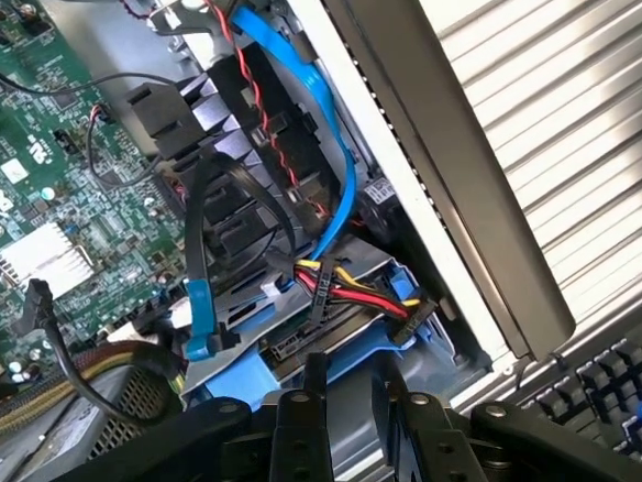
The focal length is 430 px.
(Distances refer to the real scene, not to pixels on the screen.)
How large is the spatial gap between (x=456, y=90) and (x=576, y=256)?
0.300 m

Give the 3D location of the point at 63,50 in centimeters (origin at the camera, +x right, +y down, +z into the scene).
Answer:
(-16.9, -12.5, 28.1)

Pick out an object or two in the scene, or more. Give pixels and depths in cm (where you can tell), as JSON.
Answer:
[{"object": "motherboard", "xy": [33, 124], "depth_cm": 28.4}, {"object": "disk", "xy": [352, 349]}, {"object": "power cable", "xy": [352, 292]}, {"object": "blue cable", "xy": [319, 87]}]

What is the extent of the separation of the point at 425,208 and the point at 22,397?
0.761ft

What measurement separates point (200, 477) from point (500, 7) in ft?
1.288

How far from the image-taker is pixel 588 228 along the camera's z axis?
397mm

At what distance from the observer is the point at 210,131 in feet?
0.760

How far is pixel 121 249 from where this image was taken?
303 millimetres

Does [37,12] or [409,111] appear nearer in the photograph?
[409,111]

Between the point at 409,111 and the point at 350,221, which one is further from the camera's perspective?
the point at 350,221

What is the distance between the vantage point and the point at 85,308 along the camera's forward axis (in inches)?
12.08

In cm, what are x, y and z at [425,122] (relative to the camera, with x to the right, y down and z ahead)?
(4.1, -4.7, 17.2)

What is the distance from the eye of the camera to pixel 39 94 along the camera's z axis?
0.903ft

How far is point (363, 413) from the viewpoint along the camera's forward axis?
0.226 m

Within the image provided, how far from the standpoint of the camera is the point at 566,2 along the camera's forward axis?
35.9cm

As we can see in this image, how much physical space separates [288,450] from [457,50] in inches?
13.86

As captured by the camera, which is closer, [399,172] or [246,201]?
[399,172]

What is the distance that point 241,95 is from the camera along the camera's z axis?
22.4 cm
